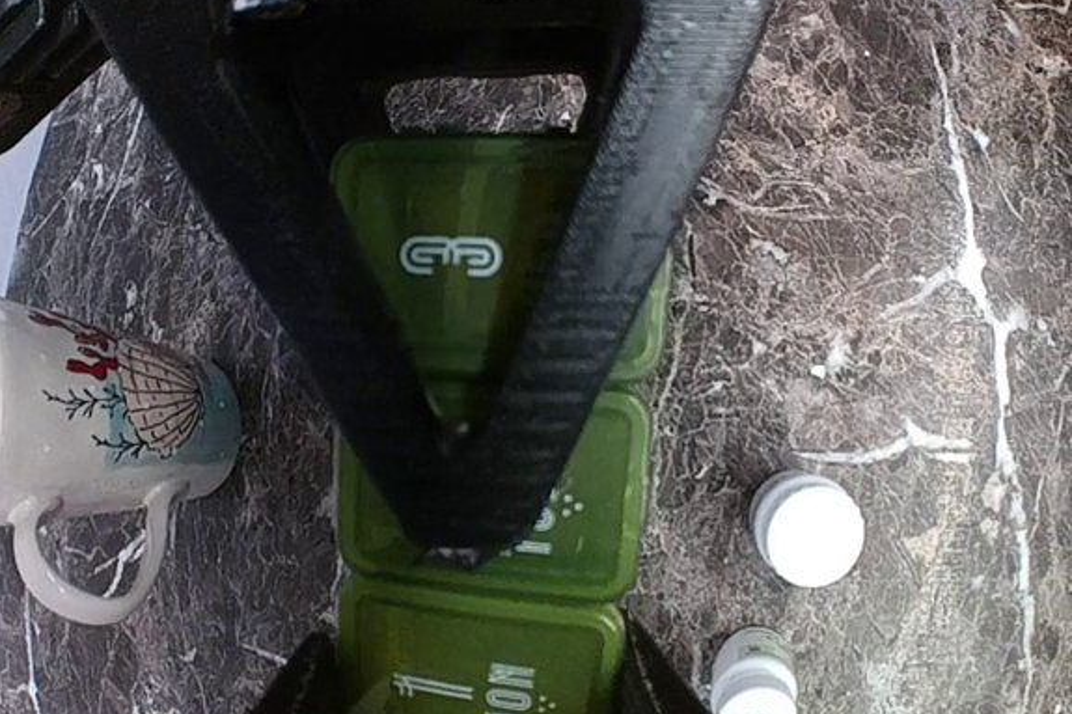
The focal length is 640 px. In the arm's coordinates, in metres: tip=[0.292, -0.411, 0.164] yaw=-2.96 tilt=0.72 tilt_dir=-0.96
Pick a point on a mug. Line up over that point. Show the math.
Mug: pixel (47, 416)
Spot straight below the gripper: (475, 656)
Gap right in the image ≈ -0.167 m
Gap up in the image ≈ 0.044 m
Image right, in the arm's axes = (cos(yaw), sin(yaw)) = (cos(-2.96), sin(-2.96)) = (-0.984, -0.181)
Image up, in the arm's axes = (-sin(yaw), cos(yaw)) = (0.181, -0.984)
Move = gap right · image right + gap up · image up = -0.167 · (-0.984, -0.181) + 0.044 · (0.181, -0.984) = (0.172, -0.013) m
Goal = tip + move = (0.292, -0.411) + (0.172, -0.013) = (0.464, -0.424) m
Length of the move = √(0.172² + (-0.013)²) = 0.172 m
Lined up already (within 0.02 m)? 0.172 ≥ 0.02, so no
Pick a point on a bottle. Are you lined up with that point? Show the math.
Bottle: pixel (755, 686)
Spot straight below the gripper: (475, 656)
Gap right in the image ≈ 0.052 m
Gap up in the image ≈ -0.043 m
Image right, in the arm's axes = (cos(yaw), sin(yaw)) = (cos(-2.96), sin(-2.96)) = (-0.984, -0.181)
Image up, in the arm's axes = (-sin(yaw), cos(yaw)) = (0.181, -0.984)
Move = gap right · image right + gap up · image up = 0.052 · (-0.984, -0.181) + (-0.043) · (0.181, -0.984) = (-0.059, 0.033) m
Goal = tip + move = (0.292, -0.411) + (-0.059, 0.033) = (0.233, -0.378) m
Length of the move = √((-0.059)² + 0.033²) = 0.068 m
Lined up (within 0.02 m)? 0.068 ≥ 0.02, so no
